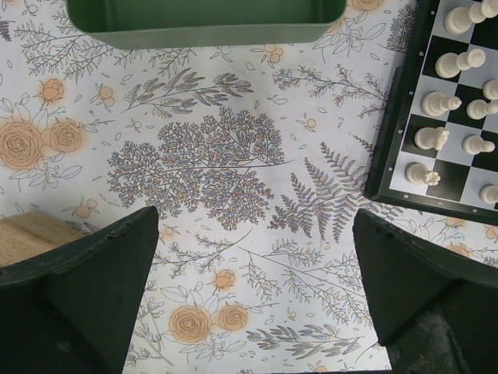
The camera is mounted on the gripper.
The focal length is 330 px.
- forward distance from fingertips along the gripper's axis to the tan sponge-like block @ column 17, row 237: 3.8cm.
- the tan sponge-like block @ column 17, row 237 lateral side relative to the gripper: Left.
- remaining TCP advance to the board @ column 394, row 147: 11.3cm.
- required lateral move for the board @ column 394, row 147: Right.
